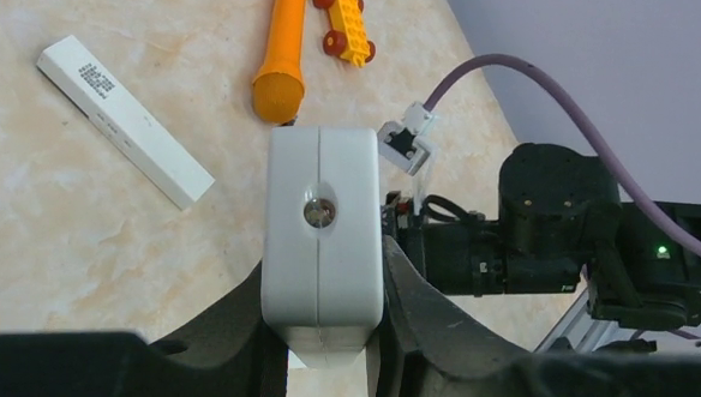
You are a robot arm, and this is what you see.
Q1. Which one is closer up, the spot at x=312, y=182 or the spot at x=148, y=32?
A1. The spot at x=312, y=182

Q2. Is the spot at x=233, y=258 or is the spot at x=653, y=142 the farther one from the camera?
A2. The spot at x=653, y=142

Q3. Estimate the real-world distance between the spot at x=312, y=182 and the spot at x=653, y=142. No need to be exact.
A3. 32 inches

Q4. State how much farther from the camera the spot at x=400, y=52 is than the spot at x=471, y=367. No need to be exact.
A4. 25 inches

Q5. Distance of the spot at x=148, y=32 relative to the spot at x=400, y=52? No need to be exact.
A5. 14 inches

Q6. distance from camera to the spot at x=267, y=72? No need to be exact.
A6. 19 inches

